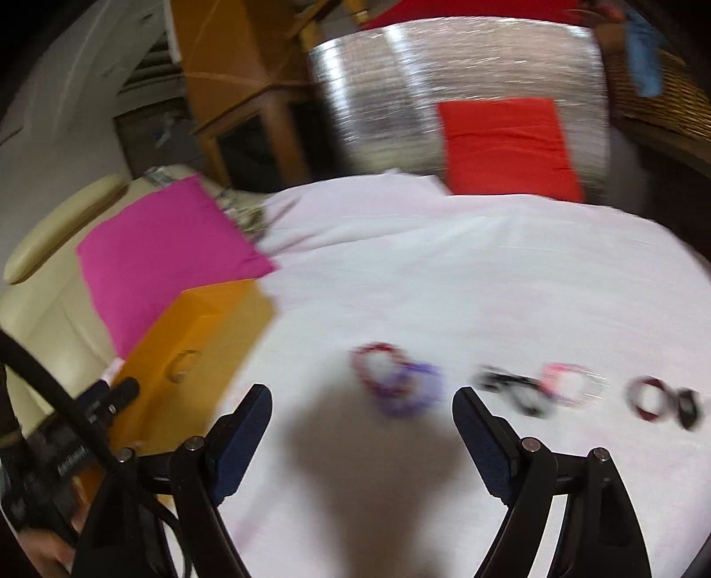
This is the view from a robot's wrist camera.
Identify the one closer to the camera: the point at (336, 257) or the point at (183, 400).
=> I'd say the point at (183, 400).
From this vantage point, how far off is the point at (328, 281)?
=> 16.2 inches or so.
Give the depth of the point at (194, 390) relative to the camera.
=> I'd estimate 9.9 inches.
What depth does the camera see the point at (560, 460) at?
=> The camera is 2.3 inches from the point at (560, 460).
What's the straight distance from the point at (560, 460) over to the point at (513, 280)?
=> Looks like 11.2 inches.
depth from camera for the point at (585, 284)
=> Close to 10.1 inches.
If I'm looking through this camera, how far away is the point at (513, 280)?
=> It's roughly 11.8 inches from the lens.
